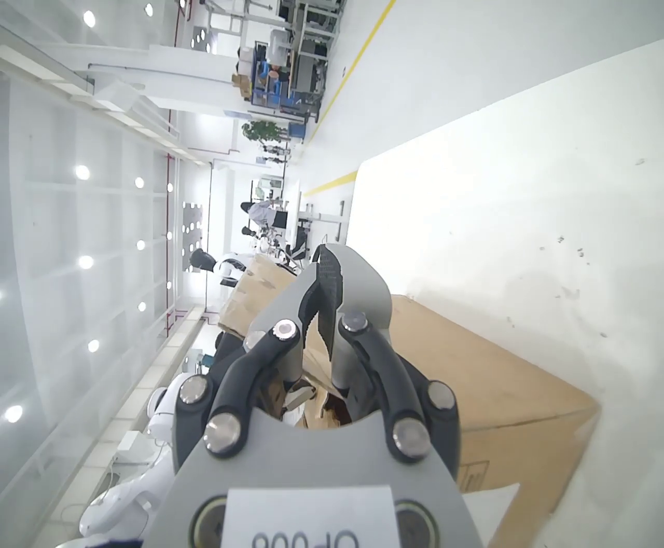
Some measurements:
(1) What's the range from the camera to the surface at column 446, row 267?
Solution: 0.34 meters from the camera.
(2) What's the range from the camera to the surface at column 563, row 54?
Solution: 0.71 meters from the camera.
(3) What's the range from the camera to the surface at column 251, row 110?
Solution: 5.52 meters from the camera.
